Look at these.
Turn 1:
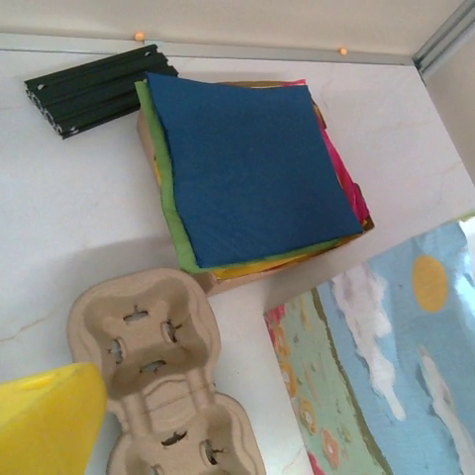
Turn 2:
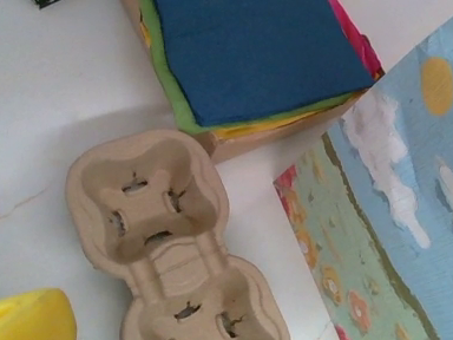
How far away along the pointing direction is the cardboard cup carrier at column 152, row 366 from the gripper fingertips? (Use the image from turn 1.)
roughly 18.5 cm

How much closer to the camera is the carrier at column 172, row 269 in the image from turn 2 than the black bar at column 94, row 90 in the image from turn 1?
7.7 cm

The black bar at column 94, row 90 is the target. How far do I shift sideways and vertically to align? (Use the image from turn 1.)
left 21.0 cm / up 3.6 cm

